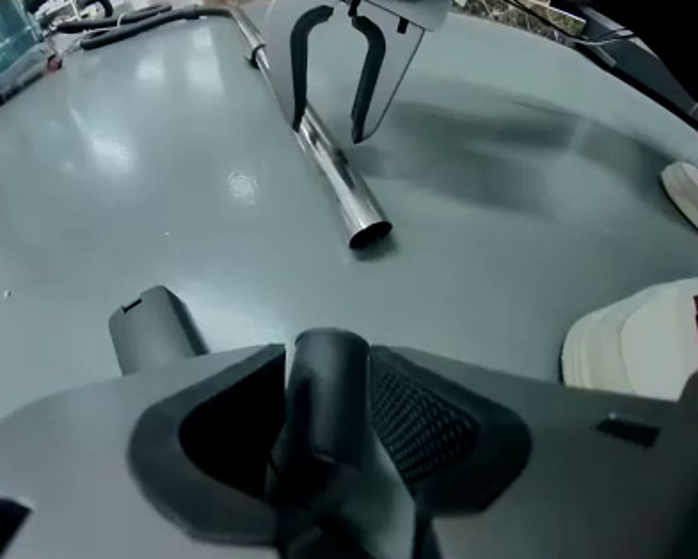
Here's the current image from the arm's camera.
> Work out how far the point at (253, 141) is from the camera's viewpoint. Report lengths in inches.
Roughly 9.4in
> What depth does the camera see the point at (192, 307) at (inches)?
Roughly 6.5in
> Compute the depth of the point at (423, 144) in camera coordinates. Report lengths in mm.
Roughly 249mm
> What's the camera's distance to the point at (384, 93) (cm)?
Roughly 16.5cm
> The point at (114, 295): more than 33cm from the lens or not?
No
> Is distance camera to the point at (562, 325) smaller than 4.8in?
No
